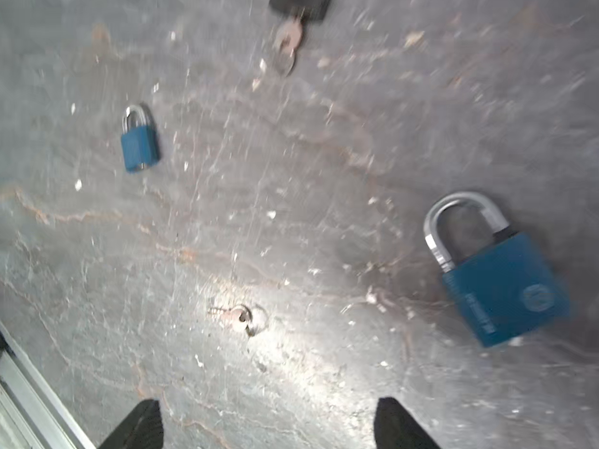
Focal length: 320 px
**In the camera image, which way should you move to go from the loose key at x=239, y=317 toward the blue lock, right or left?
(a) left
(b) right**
a

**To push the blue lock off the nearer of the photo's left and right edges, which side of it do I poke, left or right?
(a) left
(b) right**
b

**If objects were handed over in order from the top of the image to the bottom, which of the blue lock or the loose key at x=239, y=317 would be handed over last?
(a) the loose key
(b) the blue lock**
a

